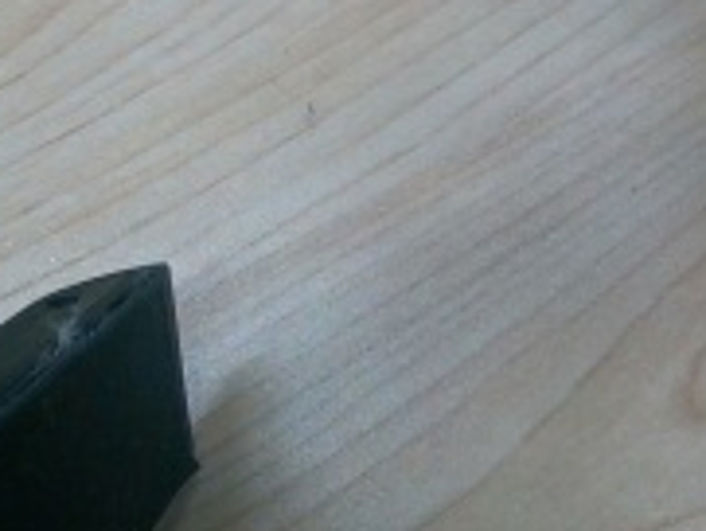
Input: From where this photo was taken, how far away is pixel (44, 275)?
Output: It's 4.5in away.
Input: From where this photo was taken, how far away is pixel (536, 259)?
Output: It's 4.0in away.
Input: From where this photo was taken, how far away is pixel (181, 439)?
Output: It's 3.8in away.
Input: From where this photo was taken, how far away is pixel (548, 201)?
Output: It's 4.2in away.
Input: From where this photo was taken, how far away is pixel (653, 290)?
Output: It's 3.9in away.
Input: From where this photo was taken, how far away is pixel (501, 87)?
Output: It's 4.5in away.
